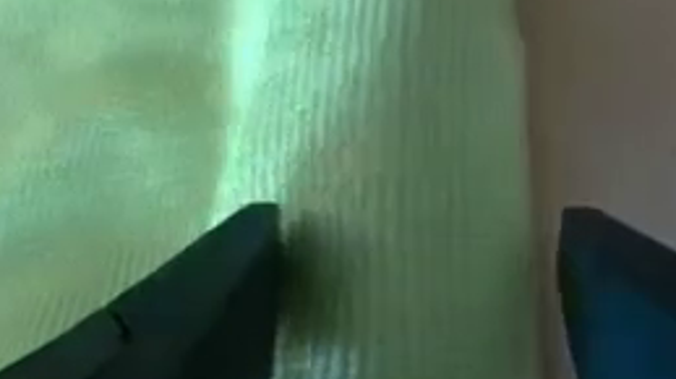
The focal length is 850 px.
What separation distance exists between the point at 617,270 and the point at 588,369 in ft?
0.052

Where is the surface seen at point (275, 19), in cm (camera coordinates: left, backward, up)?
(0.9, -12.7, 2.6)

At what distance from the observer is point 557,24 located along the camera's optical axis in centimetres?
14.2

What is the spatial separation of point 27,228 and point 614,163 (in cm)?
10.3

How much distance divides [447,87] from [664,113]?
0.129 feet

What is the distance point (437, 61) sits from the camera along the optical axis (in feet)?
0.378

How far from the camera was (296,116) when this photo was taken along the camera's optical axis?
11.5 cm

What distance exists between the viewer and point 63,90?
0.164m

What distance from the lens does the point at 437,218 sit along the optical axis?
0.108 metres

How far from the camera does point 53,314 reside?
0.488 feet

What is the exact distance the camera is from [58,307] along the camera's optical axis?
149mm

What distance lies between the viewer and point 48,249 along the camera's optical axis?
15.3cm

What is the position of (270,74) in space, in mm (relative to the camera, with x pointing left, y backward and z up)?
(10, -123, 17)

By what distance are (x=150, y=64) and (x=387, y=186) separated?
0.227 feet

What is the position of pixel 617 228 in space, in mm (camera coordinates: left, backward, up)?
(-32, -98, -4)

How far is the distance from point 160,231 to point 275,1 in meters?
0.044

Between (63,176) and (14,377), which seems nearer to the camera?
(14,377)

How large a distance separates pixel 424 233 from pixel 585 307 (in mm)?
21

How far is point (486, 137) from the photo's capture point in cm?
11.6
